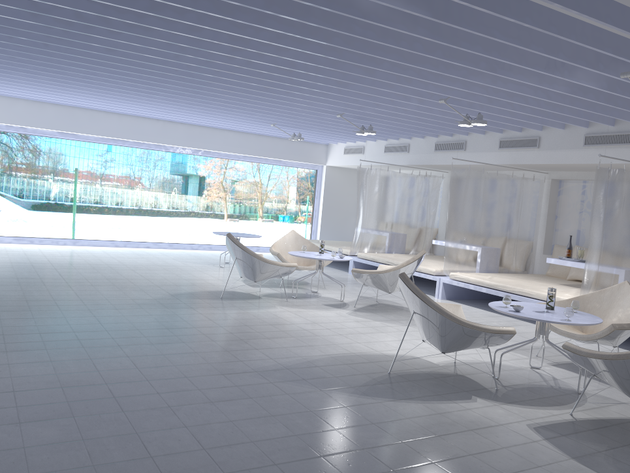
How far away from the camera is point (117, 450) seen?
8.78 ft

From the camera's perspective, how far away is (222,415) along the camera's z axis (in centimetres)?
321

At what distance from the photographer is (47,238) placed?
10.3 m

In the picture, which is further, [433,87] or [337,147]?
[337,147]

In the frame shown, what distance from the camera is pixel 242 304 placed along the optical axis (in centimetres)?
645

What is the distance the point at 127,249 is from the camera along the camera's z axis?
10606mm

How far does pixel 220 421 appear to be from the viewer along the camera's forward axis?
3123 mm

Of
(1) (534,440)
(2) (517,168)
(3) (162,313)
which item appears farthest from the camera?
(2) (517,168)

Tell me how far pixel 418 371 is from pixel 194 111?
6437 mm

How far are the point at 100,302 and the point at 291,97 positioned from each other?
3.29 meters

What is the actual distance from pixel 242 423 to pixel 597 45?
11.3 feet

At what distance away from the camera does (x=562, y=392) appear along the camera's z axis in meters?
4.21

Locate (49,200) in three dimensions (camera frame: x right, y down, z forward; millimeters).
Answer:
(-5347, -730, 11681)

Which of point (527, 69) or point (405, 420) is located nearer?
point (405, 420)

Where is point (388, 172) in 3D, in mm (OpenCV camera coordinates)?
(1294, -1127, 10232)

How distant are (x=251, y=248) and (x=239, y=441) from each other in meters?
9.45

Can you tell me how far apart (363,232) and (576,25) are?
6.41 meters

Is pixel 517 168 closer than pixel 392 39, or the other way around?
pixel 392 39

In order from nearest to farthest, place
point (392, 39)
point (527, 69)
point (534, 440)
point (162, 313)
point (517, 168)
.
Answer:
point (534, 440) < point (392, 39) < point (527, 69) < point (162, 313) < point (517, 168)

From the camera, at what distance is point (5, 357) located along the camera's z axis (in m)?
3.87

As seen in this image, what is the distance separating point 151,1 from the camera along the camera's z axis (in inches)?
164

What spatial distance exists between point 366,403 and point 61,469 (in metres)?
1.81

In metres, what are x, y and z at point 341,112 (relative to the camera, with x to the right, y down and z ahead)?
(0.39, -1.79, 8.34)
